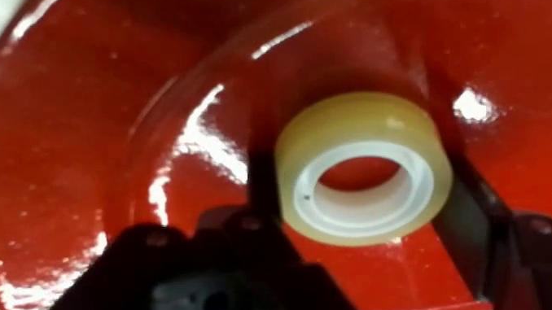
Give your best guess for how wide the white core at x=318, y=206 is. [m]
0.036
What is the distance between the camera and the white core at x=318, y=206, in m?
0.159
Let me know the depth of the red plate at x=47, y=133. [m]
0.149
